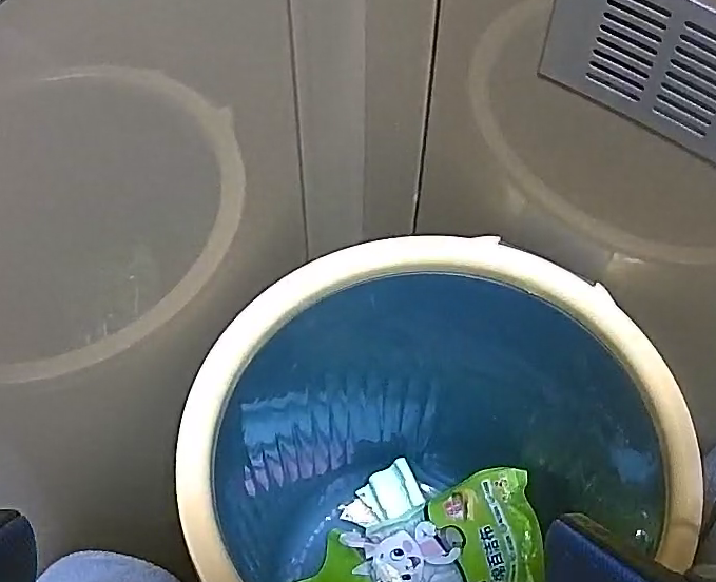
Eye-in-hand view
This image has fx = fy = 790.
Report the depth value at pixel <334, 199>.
528 mm from the camera.
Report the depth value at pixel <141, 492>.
466 mm from the camera.
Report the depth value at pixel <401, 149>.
510 mm from the camera.
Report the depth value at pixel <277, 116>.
409 mm from the camera.
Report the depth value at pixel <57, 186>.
281 mm from the camera.
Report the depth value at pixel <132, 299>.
367 mm from the camera.
